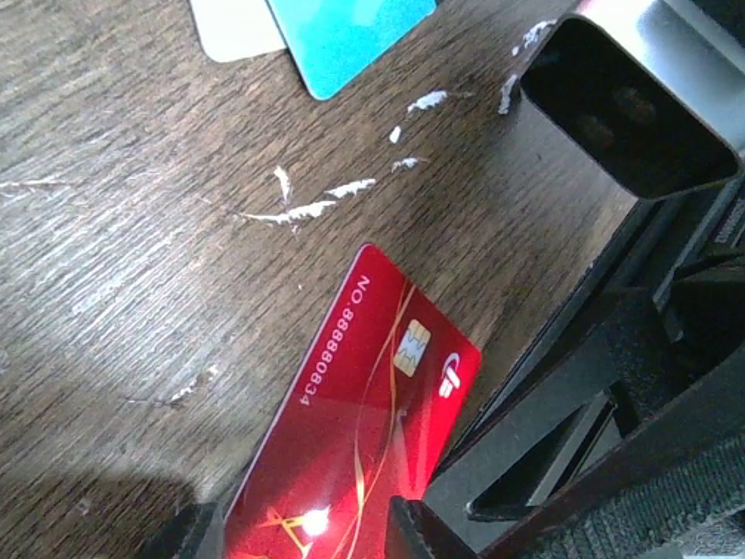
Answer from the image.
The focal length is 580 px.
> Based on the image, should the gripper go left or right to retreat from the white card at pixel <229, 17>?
Right
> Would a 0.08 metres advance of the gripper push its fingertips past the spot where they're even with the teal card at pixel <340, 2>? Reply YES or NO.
YES
